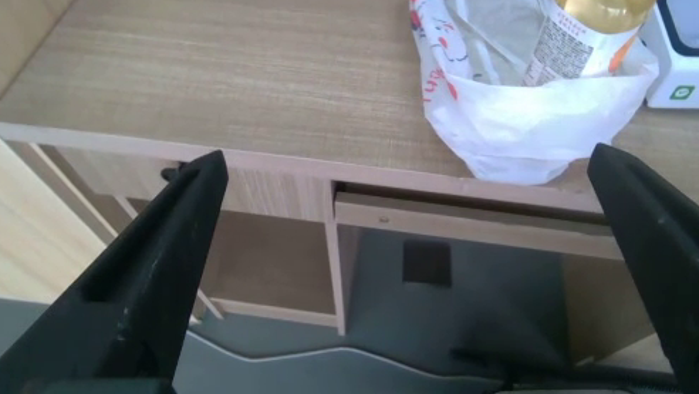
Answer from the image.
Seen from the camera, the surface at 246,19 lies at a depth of 0.504 metres.
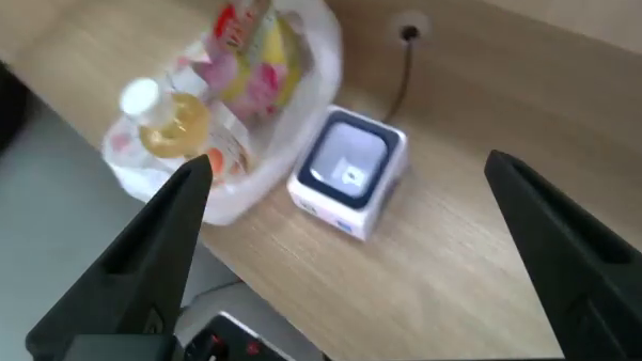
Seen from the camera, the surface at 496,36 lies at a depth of 0.478 metres.
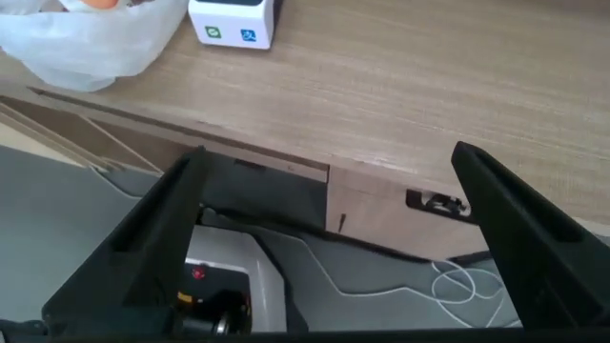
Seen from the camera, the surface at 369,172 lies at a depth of 0.374 metres.
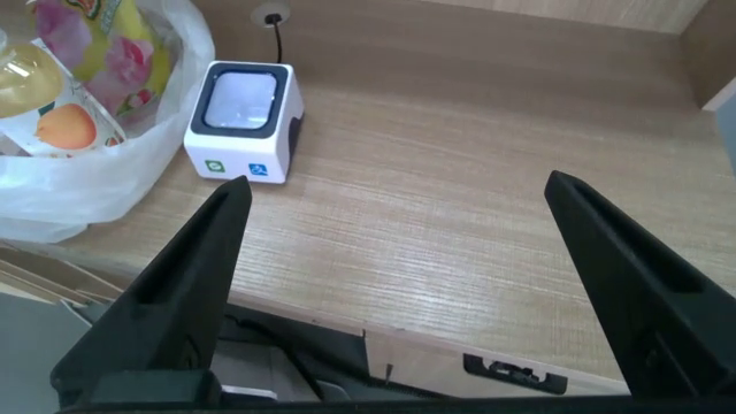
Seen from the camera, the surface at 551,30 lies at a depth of 0.546 metres.
